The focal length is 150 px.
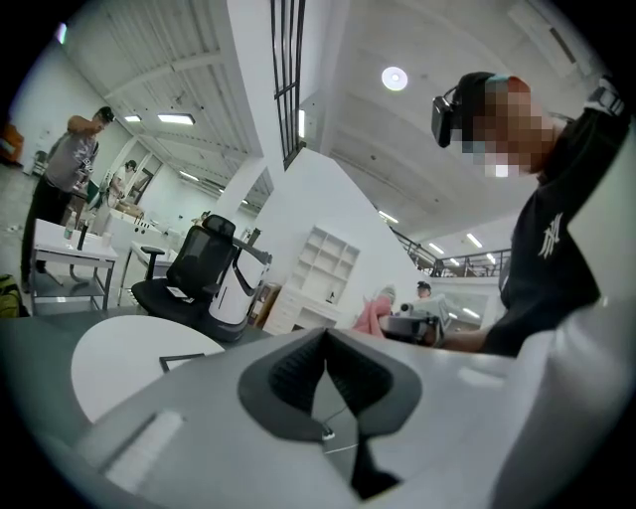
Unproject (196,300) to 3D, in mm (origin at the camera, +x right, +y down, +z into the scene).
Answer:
(-1089, 404, 1051)

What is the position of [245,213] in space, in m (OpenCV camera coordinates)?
(-2.725, -1.483, 4.971)

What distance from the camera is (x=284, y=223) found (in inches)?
119.47

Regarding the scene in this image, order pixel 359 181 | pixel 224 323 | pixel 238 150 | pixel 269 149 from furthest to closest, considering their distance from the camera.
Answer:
1. pixel 359 181
2. pixel 238 150
3. pixel 269 149
4. pixel 224 323

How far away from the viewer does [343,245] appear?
3.100 metres

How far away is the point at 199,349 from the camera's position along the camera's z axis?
400 millimetres

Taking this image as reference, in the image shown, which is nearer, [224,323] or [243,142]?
[224,323]

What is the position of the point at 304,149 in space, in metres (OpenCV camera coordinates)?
(-0.432, -2.653, 3.333)

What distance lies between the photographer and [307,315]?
9.209 ft

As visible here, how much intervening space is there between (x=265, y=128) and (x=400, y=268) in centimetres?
398.6

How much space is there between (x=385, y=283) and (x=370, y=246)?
96.4cm

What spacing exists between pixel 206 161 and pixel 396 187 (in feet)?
24.119

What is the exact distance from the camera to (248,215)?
16.345 feet

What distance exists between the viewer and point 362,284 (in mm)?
3193

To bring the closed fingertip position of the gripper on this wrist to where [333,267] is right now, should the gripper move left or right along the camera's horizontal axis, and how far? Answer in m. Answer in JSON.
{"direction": "right", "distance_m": 0.231}

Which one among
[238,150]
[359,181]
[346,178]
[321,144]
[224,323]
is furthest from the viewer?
[359,181]

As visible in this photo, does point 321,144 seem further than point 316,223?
Yes

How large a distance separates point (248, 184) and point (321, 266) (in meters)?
1.975

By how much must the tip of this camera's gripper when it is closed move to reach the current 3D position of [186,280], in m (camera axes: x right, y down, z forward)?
(-1.227, 0.186, 0.963)

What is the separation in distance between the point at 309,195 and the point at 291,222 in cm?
75.5

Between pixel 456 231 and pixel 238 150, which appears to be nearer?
pixel 238 150

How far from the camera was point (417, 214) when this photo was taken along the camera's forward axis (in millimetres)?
6551

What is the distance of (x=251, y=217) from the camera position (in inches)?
196.41

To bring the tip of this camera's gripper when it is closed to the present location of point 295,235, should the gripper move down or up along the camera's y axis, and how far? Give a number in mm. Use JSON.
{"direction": "up", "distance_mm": 448}

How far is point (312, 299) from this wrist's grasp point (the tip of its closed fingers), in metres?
2.336

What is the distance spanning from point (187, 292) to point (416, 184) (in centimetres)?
746.1

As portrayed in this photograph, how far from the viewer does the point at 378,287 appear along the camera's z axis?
10.790 feet
